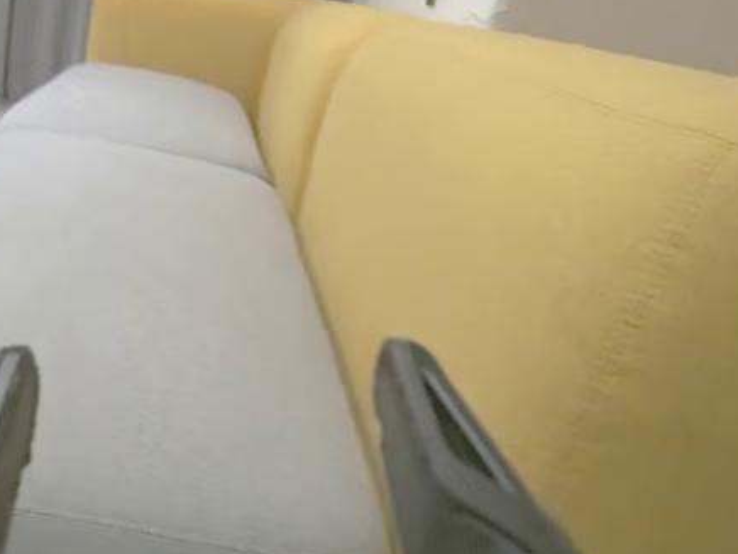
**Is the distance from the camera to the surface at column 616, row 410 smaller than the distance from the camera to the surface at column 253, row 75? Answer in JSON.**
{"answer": true}

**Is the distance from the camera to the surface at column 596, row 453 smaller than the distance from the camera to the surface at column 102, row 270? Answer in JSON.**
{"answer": true}

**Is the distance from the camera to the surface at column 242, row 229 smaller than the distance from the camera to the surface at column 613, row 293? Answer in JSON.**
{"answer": false}

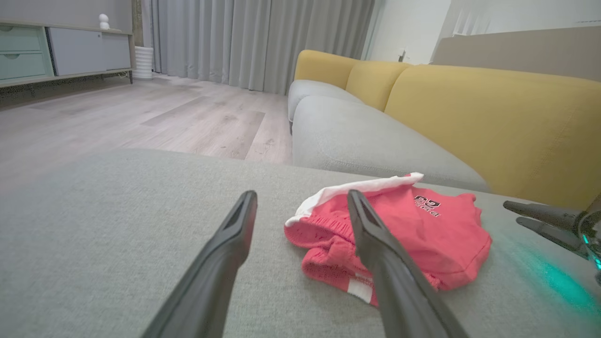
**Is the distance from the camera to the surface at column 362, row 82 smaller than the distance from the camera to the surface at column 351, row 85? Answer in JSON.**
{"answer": true}

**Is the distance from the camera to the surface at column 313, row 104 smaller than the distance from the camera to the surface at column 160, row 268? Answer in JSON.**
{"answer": false}

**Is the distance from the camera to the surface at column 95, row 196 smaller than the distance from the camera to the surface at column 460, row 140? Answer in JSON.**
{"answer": true}

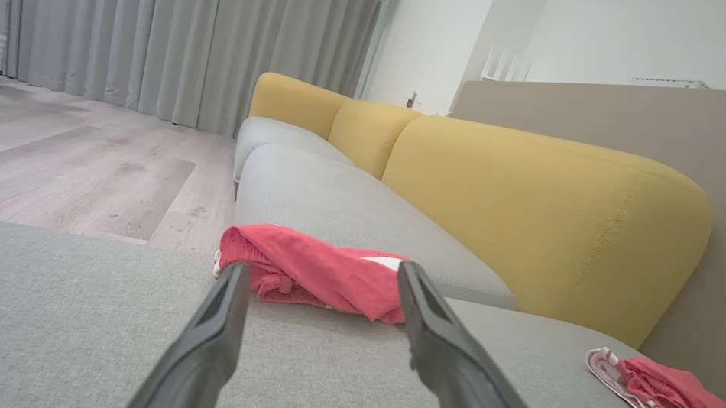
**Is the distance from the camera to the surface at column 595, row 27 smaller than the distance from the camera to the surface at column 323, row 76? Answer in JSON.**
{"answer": true}

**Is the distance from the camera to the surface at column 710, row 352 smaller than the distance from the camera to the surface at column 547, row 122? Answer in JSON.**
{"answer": true}

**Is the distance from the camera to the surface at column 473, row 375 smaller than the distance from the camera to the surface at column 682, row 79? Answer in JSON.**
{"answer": true}

